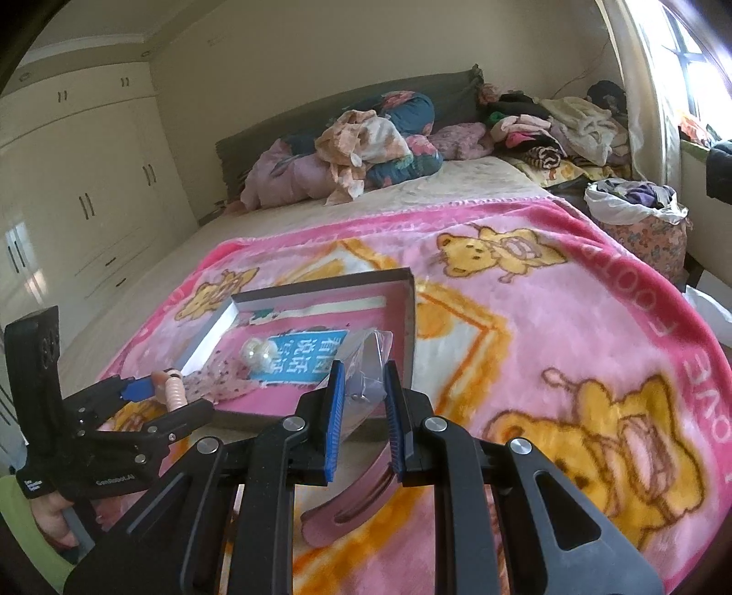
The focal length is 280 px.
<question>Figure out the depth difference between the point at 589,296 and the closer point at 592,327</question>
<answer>Something like 1.5 inches.</answer>
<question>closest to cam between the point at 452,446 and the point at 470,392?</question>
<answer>The point at 452,446 sits closer.</answer>
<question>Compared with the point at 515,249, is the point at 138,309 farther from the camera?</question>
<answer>Yes</answer>
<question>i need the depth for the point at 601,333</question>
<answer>I'd say 8.6 inches.</answer>
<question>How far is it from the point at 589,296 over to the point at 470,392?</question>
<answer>Around 8.3 inches, point to point.</answer>
